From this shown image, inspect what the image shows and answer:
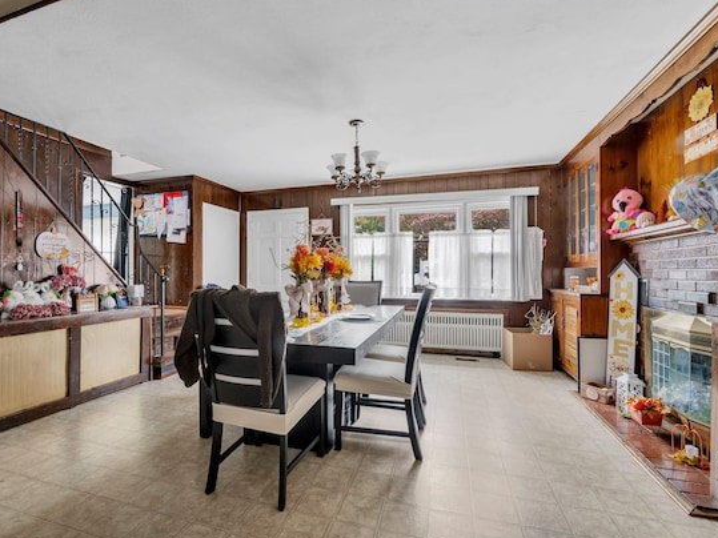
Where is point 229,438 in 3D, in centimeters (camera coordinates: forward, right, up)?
(254, -93, -122)

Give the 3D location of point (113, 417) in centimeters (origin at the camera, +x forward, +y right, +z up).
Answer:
(283, -200, -121)

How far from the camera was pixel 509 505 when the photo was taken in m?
1.85

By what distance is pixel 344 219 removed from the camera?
18.0ft

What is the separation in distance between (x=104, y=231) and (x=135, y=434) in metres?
3.70

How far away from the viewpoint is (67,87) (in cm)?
254

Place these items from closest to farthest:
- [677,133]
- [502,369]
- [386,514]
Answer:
[386,514]
[677,133]
[502,369]

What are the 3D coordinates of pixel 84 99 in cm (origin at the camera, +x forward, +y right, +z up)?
(272, -214, 132)

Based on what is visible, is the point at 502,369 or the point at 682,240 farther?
the point at 502,369

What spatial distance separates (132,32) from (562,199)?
190 inches

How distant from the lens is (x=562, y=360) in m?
4.26

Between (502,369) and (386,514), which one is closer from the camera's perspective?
(386,514)

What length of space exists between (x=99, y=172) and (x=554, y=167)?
5948 millimetres

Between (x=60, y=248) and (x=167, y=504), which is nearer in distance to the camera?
(x=167, y=504)

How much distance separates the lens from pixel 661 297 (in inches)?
118

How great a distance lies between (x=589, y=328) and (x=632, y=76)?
7.28ft

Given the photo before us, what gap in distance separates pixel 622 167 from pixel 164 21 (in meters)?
3.92

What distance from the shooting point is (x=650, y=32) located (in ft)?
7.16

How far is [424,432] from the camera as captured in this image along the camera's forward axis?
267 centimetres

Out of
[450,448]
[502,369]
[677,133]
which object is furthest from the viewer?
[502,369]

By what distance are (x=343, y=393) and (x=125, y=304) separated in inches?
108

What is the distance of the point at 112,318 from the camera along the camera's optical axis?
3.42m

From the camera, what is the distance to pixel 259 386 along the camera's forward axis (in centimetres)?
177
